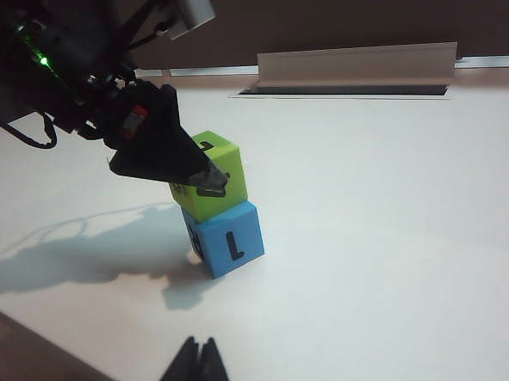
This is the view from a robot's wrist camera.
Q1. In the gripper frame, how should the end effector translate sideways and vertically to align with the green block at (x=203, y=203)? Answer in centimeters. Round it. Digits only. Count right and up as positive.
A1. -2, -8

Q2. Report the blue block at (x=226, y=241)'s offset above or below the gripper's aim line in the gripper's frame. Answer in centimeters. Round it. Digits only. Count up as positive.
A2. -11

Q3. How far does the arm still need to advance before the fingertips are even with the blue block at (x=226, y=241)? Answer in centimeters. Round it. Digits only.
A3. 19

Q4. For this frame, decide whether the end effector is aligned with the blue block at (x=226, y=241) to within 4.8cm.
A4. Nope.

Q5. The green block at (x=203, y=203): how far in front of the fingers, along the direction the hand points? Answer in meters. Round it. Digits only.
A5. 0.19

